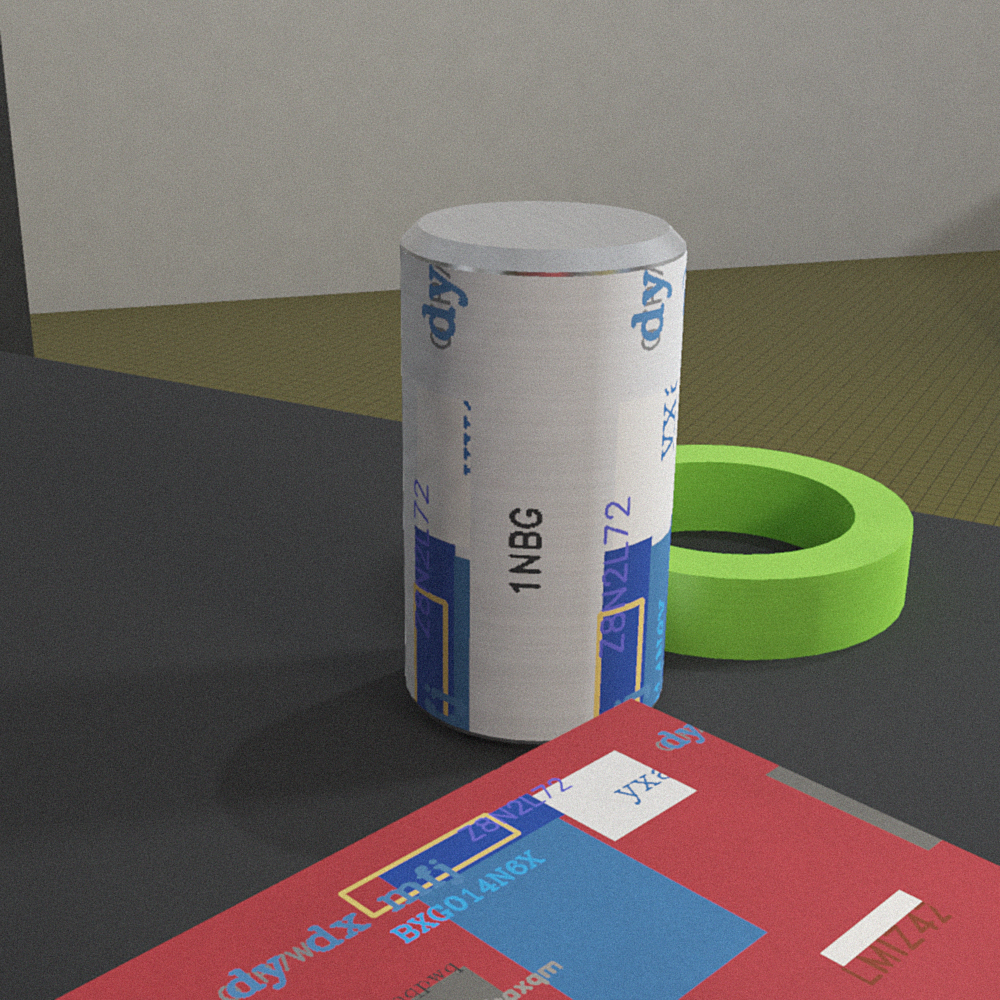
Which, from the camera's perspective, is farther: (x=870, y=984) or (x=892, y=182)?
(x=892, y=182)

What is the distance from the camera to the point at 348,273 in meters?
3.48

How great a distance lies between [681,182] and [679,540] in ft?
10.83

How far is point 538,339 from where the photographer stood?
0.32 m

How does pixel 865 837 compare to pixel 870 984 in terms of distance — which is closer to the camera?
pixel 870 984

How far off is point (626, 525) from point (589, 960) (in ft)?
0.68

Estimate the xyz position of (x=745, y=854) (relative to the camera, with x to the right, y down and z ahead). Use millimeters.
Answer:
(26, 37, 157)

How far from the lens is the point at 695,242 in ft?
12.26

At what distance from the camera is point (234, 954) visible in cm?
14.1

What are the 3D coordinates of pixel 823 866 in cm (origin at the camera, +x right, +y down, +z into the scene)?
(3.3, 3.8, 15.5)

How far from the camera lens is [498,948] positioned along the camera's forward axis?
14.2 centimetres

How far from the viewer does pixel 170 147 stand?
3.25 metres

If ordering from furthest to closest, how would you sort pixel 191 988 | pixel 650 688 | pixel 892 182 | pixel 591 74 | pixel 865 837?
1. pixel 892 182
2. pixel 591 74
3. pixel 650 688
4. pixel 865 837
5. pixel 191 988

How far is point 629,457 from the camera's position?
338 mm

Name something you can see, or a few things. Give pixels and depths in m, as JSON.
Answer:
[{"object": "can", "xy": [537, 462], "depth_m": 0.331}]

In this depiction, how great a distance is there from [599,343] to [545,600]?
0.201ft

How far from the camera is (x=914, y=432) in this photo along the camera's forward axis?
2.59 metres

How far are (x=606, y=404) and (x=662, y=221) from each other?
0.164 feet
